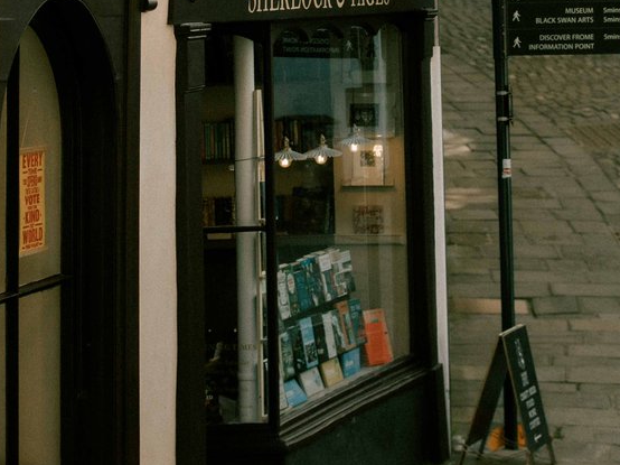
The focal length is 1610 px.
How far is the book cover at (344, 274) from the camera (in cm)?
1060.2
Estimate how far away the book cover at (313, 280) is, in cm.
1019.5
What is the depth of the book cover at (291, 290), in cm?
989.8
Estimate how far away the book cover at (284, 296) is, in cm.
975.8
